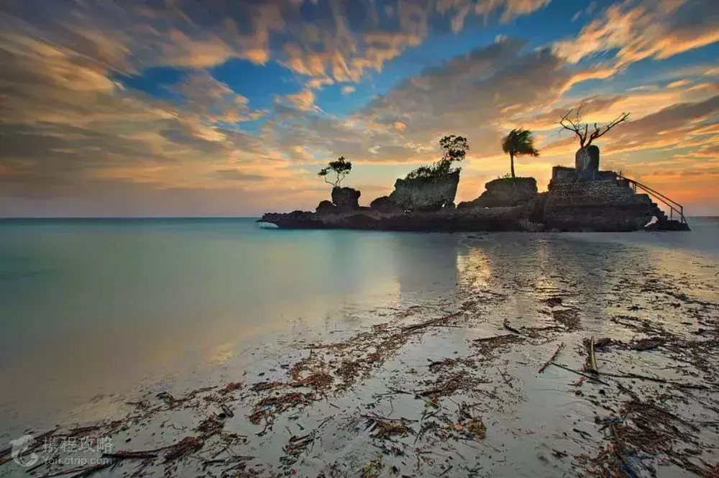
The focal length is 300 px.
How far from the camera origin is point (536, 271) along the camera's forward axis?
383 inches

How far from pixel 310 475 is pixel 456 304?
4.83 meters

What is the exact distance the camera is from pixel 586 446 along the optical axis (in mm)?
2240

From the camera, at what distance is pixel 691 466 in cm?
200

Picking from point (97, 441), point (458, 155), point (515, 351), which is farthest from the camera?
point (458, 155)

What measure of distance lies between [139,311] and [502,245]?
1886 cm

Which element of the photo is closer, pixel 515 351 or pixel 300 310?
pixel 515 351

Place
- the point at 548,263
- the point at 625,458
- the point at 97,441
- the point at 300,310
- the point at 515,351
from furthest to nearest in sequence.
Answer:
the point at 548,263 → the point at 300,310 → the point at 515,351 → the point at 97,441 → the point at 625,458

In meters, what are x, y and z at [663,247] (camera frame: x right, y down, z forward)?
(15.82, 0.45, 15.36)

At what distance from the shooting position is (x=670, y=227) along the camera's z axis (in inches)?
1056

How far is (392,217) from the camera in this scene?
140 feet

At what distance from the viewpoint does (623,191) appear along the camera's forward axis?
87.7 ft

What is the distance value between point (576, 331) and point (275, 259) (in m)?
13.7

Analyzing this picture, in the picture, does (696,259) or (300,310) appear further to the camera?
(696,259)

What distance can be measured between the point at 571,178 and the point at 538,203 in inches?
156

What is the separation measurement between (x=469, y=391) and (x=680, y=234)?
31.5 metres

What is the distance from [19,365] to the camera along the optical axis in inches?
169

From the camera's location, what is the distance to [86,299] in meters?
7.98

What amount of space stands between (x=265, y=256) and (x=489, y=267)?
12322 millimetres

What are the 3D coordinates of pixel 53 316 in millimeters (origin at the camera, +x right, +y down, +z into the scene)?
(-6830, 1734, 6602)

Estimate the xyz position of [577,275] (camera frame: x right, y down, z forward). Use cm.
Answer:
(648, 109, 878)

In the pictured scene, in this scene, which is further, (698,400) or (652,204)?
(652,204)

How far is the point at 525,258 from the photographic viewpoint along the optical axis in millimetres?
12938
